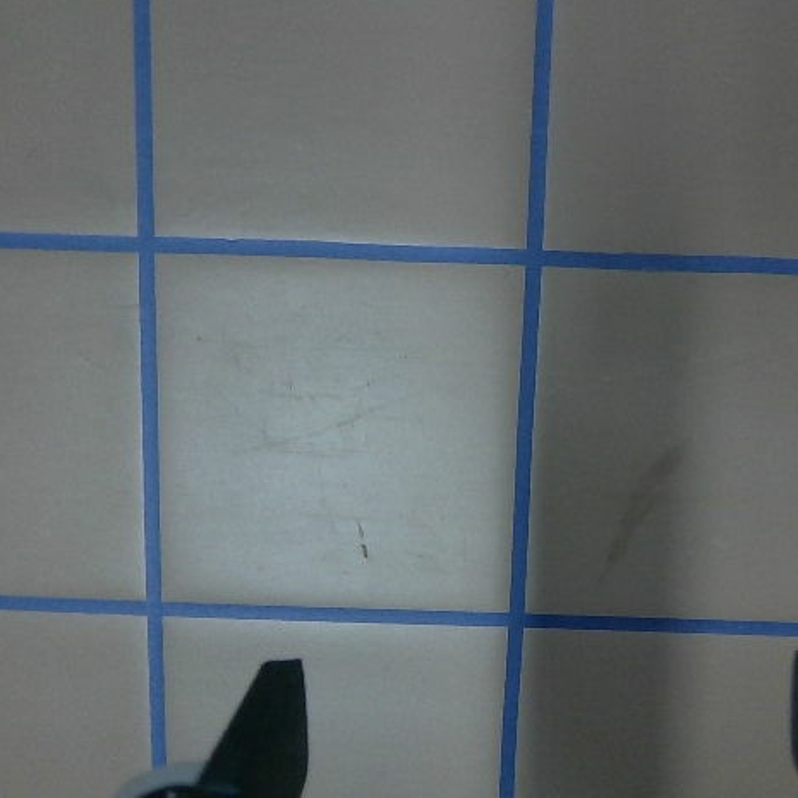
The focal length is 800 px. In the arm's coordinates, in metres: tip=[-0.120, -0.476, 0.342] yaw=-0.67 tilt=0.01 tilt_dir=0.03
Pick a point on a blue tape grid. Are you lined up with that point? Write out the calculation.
Blue tape grid: pixel (529, 405)
Spot straight below the gripper: (500, 420)
Error right in the image ≈ 0.019 m
Error up in the image ≈ 0.010 m
Image right, in the arm's axes = (cos(yaw), sin(yaw)) = (cos(-0.67), sin(-0.67)) = (0.784, -0.621)
Image up, in the arm's axes = (-sin(yaw), cos(yaw)) = (0.621, 0.784)
Move = error right × image right + error up × image up = 0.019 × (0.784, -0.621) + 0.010 × (0.621, 0.784) = (0.021, -0.004) m
Goal = tip + move = (-0.120, -0.476) + (0.021, -0.004) = (-0.099, -0.480) m
Length of the move = √(0.021² + (-0.004)²) = 0.021 m
Lined up (within 0.02 m)? 0.021 ≥ 0.02, so no
